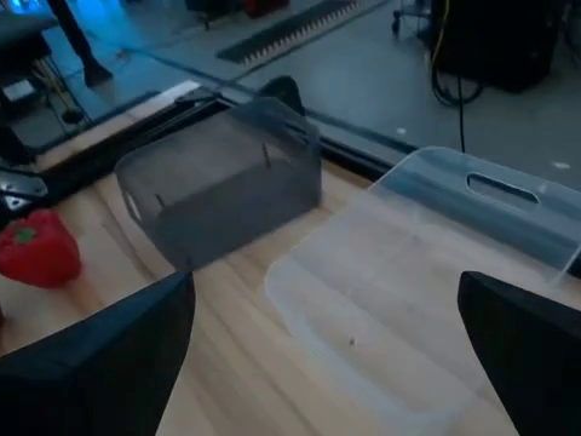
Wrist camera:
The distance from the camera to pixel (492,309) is 91 mm.
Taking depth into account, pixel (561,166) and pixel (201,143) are 1600 mm apart.
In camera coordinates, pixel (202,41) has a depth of 3876 mm.
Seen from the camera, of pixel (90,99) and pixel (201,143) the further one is pixel (90,99).
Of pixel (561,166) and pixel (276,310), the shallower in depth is pixel (276,310).
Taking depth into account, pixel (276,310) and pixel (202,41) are 4062 mm apart.
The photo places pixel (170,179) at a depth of 472 mm.
